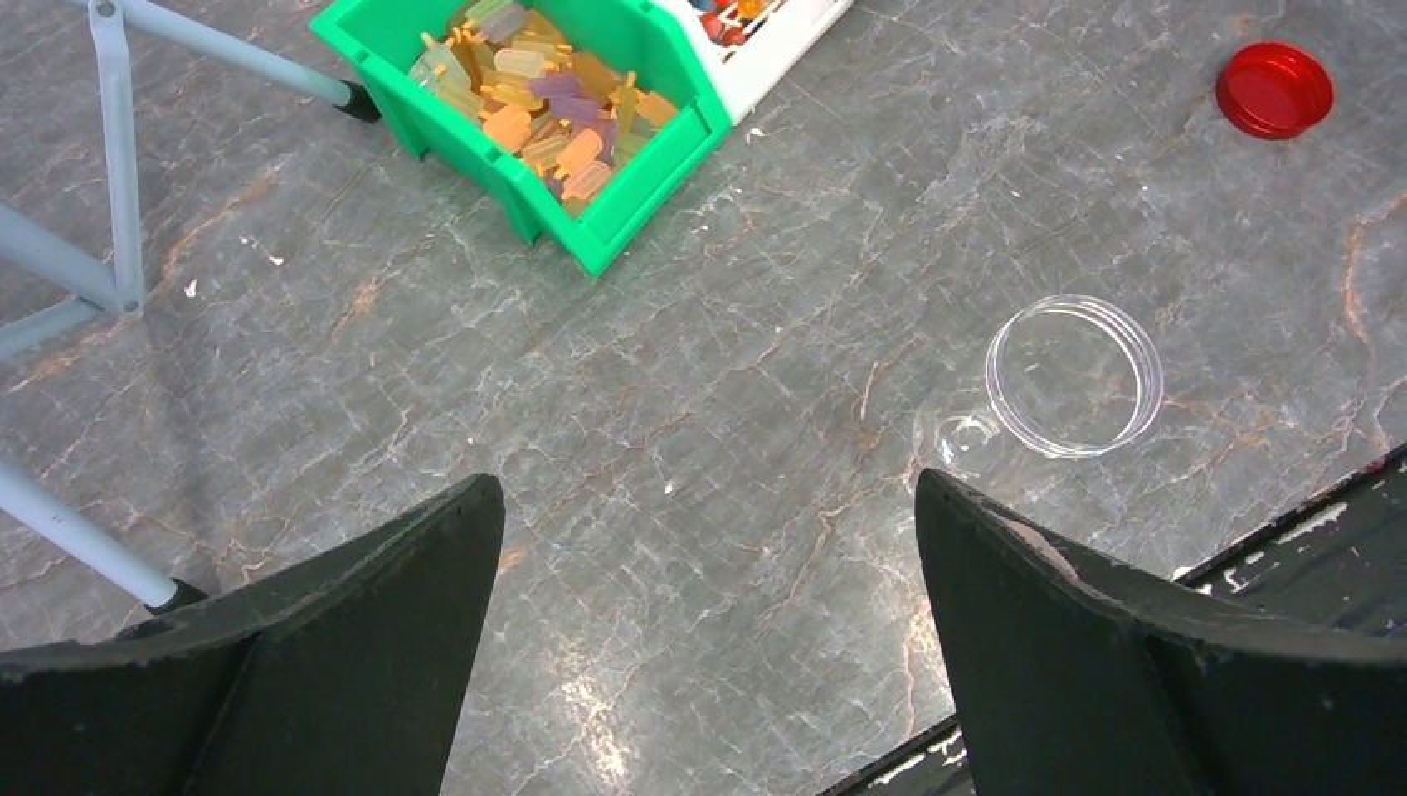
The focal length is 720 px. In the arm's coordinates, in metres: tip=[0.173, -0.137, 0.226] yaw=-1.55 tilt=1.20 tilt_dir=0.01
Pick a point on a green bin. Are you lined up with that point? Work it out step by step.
Green bin: at (447, 133)
Where the gripper would land if lowered vertically: (705, 574)
Gap right in the image ≈ -0.121 m
Gap up in the image ≈ 0.198 m
Image right, in the arm's axes = (cos(yaw), sin(yaw)) = (cos(-1.55), sin(-1.55)) = (0.021, -1.000)
Image up, in the arm's axes = (-sin(yaw), cos(yaw)) = (1.000, 0.021)
Move = gap right × image right + gap up × image up = -0.121 × (0.021, -1.000) + 0.198 × (1.000, 0.021) = (0.195, 0.125) m
Goal = tip + move = (0.173, -0.137) + (0.195, 0.125) = (0.368, -0.012) m
Distance to move = √(0.195² + 0.125²) = 0.232 m
Lined up (within 0.02 m)? 0.232 ≥ 0.02, so no
